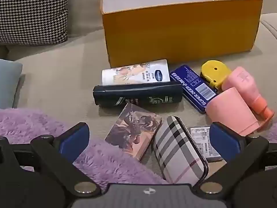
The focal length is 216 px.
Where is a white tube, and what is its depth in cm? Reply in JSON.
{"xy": [135, 72], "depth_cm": 36.4}
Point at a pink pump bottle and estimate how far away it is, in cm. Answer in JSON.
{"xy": [248, 89], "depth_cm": 30.4}
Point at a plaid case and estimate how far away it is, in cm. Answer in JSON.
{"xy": [178, 149], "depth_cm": 23.7}
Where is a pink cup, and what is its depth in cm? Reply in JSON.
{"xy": [232, 112], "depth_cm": 27.1}
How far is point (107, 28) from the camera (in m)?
0.324
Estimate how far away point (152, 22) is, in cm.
33.2
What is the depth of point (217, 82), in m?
0.342
